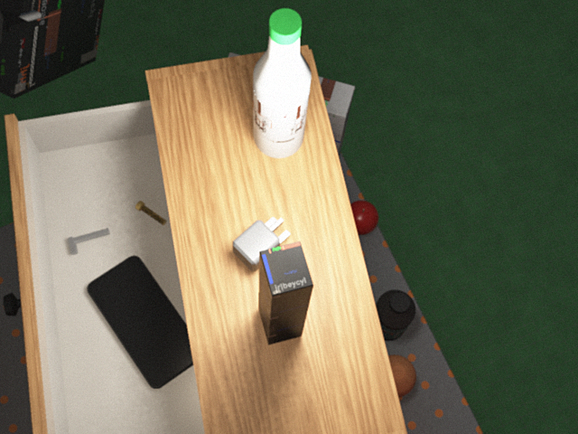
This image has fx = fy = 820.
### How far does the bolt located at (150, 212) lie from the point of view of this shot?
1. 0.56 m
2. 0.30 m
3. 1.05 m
3. 1.05 m

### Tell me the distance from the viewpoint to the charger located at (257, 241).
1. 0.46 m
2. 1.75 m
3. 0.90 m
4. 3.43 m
3. 0.90 m

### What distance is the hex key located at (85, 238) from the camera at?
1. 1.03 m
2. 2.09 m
1. 1.03 m

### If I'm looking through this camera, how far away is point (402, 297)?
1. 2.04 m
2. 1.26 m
2. 1.26 m

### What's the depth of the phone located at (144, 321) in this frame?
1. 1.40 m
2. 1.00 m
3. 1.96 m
2. 1.00 m

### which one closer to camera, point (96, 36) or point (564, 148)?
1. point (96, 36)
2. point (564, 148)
1. point (96, 36)

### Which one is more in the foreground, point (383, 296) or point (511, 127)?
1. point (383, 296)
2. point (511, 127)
1. point (383, 296)

